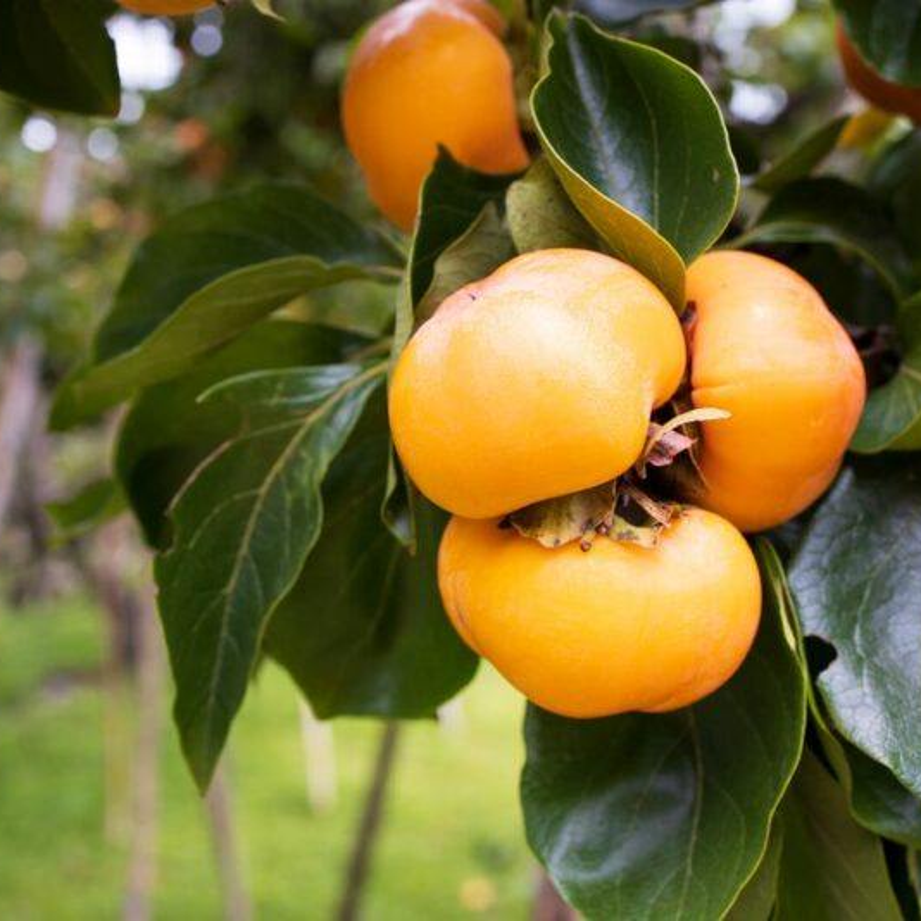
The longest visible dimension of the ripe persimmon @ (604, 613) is 7 centimetres.
